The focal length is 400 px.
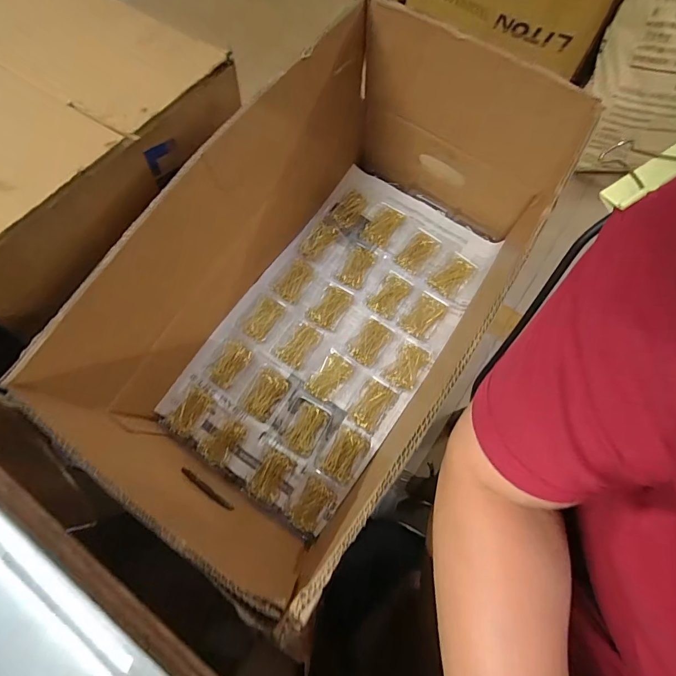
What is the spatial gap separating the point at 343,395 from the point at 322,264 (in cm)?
23.2

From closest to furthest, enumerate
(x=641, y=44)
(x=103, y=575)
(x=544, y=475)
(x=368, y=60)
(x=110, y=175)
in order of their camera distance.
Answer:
(x=544, y=475) < (x=103, y=575) < (x=110, y=175) < (x=368, y=60) < (x=641, y=44)

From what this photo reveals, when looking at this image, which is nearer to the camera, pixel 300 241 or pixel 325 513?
pixel 325 513

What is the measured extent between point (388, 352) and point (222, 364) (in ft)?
0.880

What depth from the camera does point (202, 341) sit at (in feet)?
2.056

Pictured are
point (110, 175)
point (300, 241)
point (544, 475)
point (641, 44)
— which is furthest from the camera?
point (641, 44)

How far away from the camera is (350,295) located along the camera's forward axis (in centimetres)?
67.5

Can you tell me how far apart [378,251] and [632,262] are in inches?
21.32

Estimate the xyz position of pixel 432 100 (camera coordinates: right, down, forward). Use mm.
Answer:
(137, -343, 568)

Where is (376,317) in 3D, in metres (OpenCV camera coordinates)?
(0.064, -0.034, 0.659)

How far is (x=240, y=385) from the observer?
64.5 centimetres

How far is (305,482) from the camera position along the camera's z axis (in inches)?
24.04

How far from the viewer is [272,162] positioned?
1.904ft

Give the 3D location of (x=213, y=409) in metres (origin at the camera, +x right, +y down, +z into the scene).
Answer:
(-0.194, 0.111, 0.630)

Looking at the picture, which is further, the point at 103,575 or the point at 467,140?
the point at 467,140

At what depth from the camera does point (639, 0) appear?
94.6cm

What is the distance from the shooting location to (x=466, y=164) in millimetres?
634

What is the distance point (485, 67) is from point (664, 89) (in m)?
0.899

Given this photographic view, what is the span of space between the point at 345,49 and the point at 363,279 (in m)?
0.327

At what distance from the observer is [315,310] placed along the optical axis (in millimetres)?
657

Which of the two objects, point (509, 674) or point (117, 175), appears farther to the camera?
point (117, 175)

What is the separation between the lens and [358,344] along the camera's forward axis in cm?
64.1

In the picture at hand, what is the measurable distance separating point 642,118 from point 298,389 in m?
1.196
